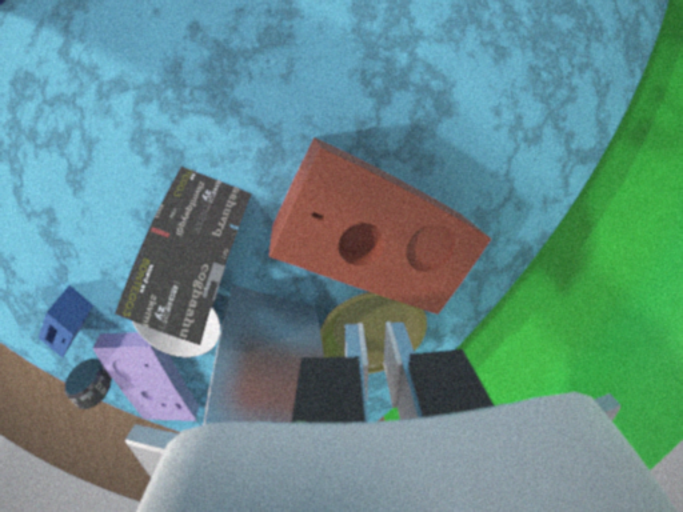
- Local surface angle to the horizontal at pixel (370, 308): 0 deg
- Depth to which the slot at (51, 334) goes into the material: 1.9cm
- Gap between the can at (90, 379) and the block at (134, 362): 0.9cm
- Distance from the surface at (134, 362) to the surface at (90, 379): 9.4cm
